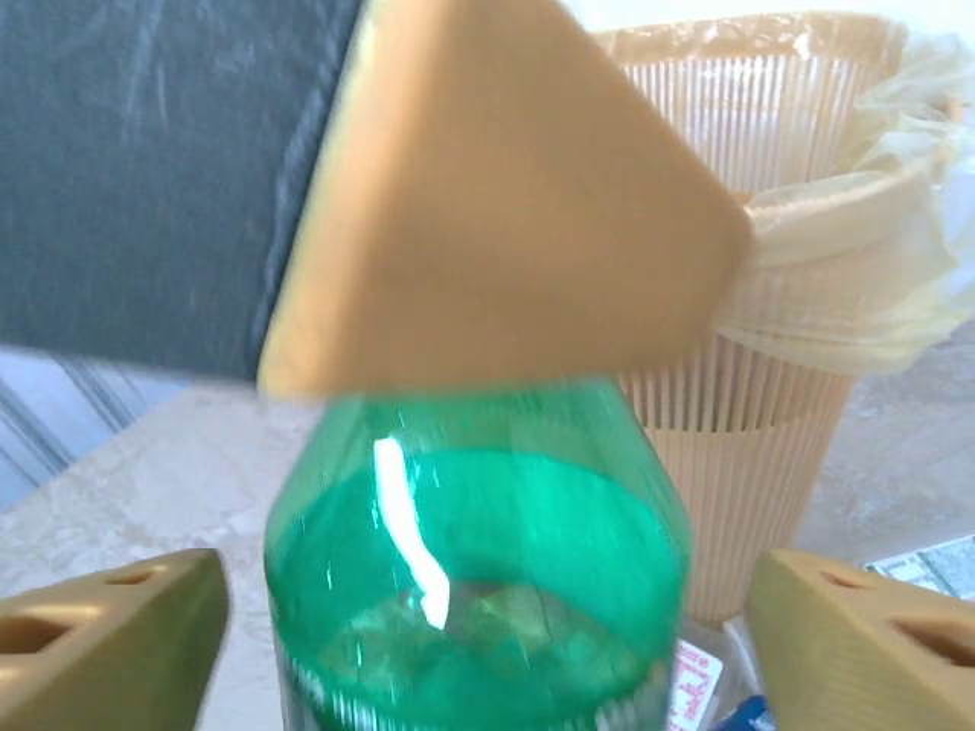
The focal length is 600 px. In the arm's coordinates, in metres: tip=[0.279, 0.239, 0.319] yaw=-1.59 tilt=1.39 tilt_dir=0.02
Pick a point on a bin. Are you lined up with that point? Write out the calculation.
Bin: pixel (762, 442)
Going straight down, the gripper lands at: (488, 578)
Offset right in the image ≈ 0.100 m
Offset up in the image ≈ 0.137 m
Image right, in the arm's axes = (cos(yaw), sin(yaw)) = (cos(-1.59), sin(-1.59)) = (-0.019, -1.000)
Image up, in the arm's axes = (-sin(yaw), cos(yaw)) = (1.000, -0.019)
Move = offset right · image right + offset up · image up = 0.100 · (-0.019, -1.000) + 0.137 · (1.000, -0.019) = (0.135, -0.103) m
New position = tip + move = (0.279, 0.239) + (0.135, -0.103) = (0.414, 0.136) m
Length of the move = √(0.135² + (-0.103)²) = 0.170 m
Lined up (within 0.02 m)? 0.170 ≥ 0.02, so no
